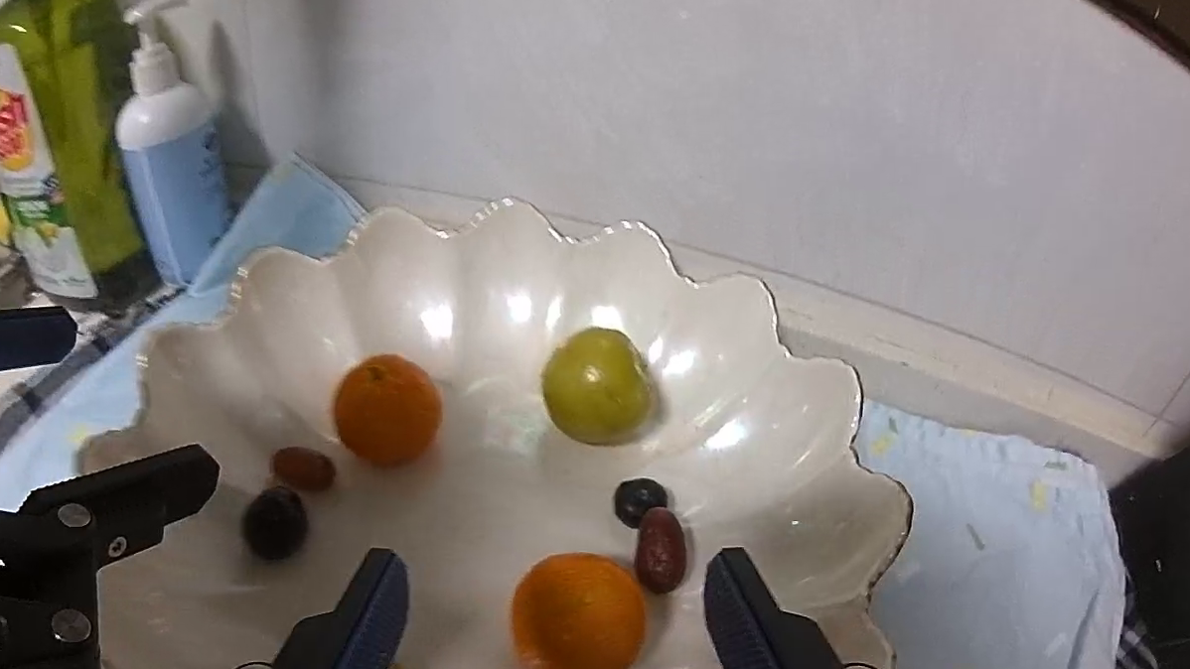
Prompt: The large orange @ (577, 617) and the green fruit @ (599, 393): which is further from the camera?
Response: green fruit

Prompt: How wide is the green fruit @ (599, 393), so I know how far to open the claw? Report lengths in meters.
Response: 0.044

